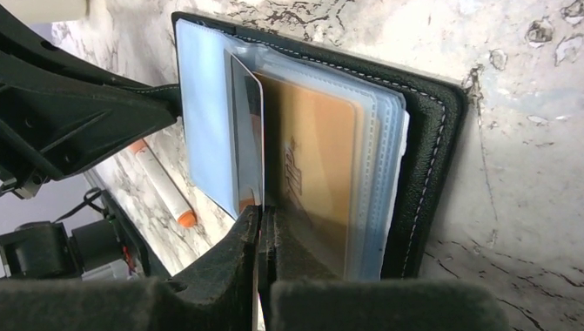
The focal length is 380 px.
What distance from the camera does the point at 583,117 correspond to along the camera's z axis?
7.3 cm

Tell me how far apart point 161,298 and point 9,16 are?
245 mm

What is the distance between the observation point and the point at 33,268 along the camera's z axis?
1.446 feet

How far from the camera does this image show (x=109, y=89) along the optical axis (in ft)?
0.692

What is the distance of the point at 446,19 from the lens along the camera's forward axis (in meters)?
0.089

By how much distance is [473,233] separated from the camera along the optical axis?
99mm

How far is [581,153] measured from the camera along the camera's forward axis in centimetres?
7.5

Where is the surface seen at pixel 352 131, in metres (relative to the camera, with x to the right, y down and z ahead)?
(0.018, -0.010, 0.113)

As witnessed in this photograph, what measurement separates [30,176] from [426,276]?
22.0cm

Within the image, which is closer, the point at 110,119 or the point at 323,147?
the point at 323,147

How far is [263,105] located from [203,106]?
0.057 meters

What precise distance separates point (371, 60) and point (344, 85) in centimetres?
1.0

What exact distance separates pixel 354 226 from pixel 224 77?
0.087m

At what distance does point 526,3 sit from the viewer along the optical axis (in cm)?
7.5

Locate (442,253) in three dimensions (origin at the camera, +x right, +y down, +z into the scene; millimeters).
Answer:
(43, 25, 108)

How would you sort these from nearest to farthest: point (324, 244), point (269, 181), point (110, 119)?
point (324, 244), point (269, 181), point (110, 119)

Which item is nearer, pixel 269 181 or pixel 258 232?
pixel 258 232

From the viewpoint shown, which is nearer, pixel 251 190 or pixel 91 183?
pixel 251 190

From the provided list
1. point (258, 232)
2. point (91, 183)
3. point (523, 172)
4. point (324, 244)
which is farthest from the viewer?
point (91, 183)

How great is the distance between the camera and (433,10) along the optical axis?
0.297 feet

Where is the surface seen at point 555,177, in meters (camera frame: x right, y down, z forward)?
(0.055, 0.002, 0.080)

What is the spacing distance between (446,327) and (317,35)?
108 mm

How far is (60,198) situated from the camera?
0.741 meters
